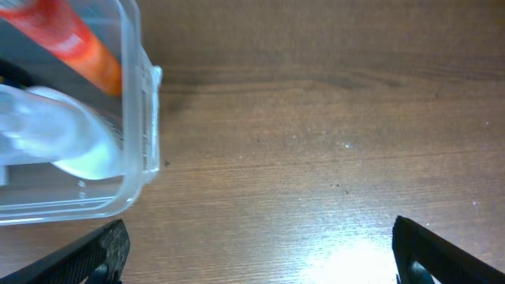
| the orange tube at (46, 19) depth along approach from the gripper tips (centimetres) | 6.6 |
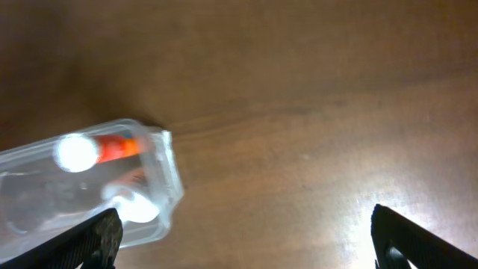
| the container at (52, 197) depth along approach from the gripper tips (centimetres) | 22.3 |
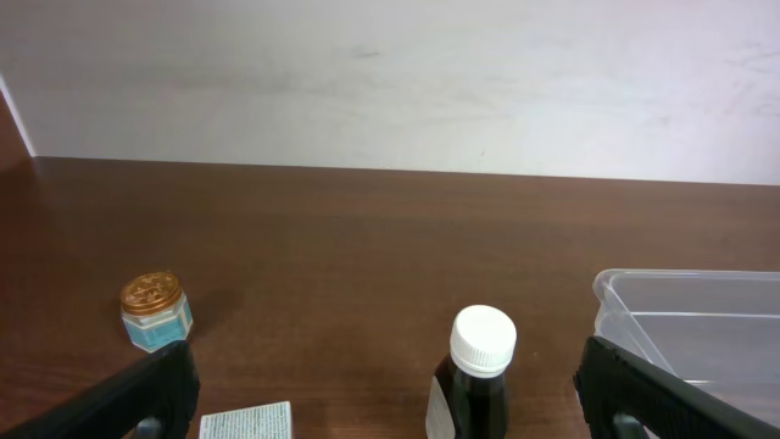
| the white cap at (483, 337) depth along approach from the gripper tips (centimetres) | 7.0 |
